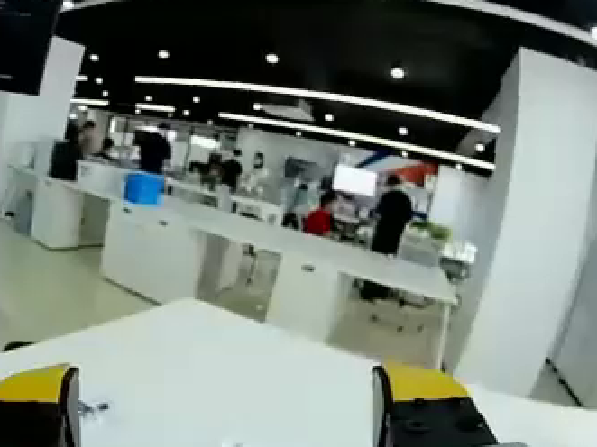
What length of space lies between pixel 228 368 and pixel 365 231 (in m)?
4.264

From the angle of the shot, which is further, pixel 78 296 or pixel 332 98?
pixel 332 98

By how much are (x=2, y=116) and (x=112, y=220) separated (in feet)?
7.406

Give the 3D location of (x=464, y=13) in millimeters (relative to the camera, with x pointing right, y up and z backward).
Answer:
(1464, 1675, -2613)

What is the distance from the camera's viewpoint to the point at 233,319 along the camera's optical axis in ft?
3.825

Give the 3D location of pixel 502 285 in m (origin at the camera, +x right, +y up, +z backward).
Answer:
(1.434, -0.436, -2.366)

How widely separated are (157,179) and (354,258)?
5.908 feet

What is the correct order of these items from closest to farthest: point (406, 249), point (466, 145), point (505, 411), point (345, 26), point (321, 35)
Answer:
point (505, 411) < point (345, 26) < point (321, 35) < point (406, 249) < point (466, 145)

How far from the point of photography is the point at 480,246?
2772 millimetres

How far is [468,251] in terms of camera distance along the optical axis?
4.892 m

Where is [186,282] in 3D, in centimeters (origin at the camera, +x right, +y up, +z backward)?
(-89.1, -48.2, -296.9)

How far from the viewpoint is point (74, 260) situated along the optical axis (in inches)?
127.70

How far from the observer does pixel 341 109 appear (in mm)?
5415

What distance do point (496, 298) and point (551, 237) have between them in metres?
0.571

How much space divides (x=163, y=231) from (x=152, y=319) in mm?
2008

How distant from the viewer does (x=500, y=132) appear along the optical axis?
2.726 meters

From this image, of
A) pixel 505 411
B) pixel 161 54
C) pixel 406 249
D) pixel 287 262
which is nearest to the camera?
pixel 505 411

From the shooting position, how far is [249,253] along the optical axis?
455.3 centimetres

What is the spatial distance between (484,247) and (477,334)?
64.6 cm

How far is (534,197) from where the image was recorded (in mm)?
2268

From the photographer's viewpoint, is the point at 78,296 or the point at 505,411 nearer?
the point at 505,411

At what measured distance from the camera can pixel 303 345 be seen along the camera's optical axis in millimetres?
1107

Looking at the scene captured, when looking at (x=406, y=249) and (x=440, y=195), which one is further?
(x=440, y=195)
